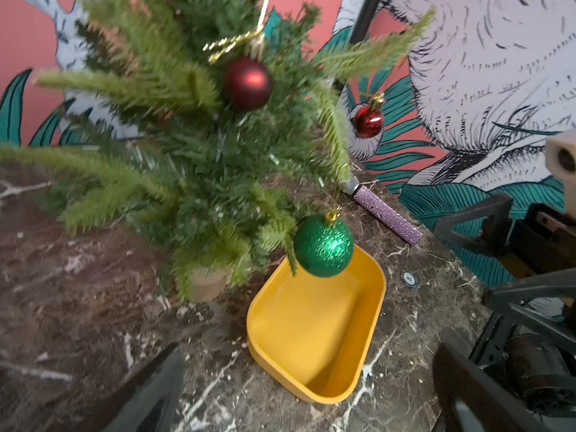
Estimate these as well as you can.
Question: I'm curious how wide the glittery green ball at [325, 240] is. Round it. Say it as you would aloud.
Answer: five centimetres

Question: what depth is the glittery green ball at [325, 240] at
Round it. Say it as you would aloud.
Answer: twenty-two centimetres

